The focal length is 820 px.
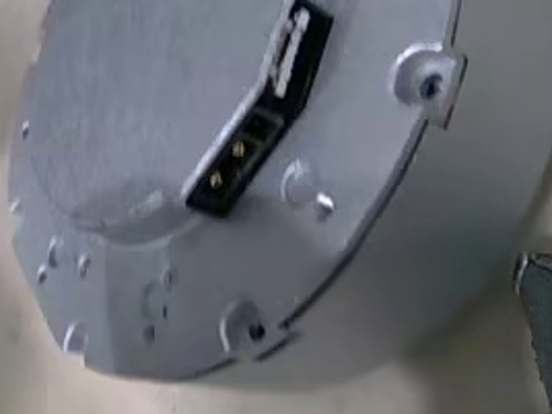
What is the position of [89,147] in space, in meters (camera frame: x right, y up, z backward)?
(-0.029, 0.009, -0.122)

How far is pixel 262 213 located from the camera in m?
0.10

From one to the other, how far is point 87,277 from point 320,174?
0.05 meters

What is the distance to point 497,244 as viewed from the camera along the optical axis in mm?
108

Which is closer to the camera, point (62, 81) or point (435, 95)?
point (435, 95)

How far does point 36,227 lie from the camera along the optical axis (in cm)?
13.9

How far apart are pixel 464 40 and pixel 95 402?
0.408 ft

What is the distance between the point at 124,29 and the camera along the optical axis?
0.12 meters

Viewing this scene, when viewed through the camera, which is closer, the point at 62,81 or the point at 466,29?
the point at 466,29

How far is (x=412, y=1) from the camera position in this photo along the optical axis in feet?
0.30

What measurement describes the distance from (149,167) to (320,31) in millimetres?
29

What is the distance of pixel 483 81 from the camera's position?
9.5 cm

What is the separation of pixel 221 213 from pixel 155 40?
0.096 ft

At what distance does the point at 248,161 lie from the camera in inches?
3.97

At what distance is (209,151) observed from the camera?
100 mm

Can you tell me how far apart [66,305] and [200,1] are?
0.175 ft

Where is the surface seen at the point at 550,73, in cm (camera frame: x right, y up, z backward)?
(3.4, 1.7, -10.6)

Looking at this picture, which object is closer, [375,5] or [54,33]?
[375,5]

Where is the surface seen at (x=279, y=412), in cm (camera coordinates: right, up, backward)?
(0.0, -3.5, -14.1)

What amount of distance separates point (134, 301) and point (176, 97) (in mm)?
30

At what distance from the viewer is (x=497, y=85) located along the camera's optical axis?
9.7cm
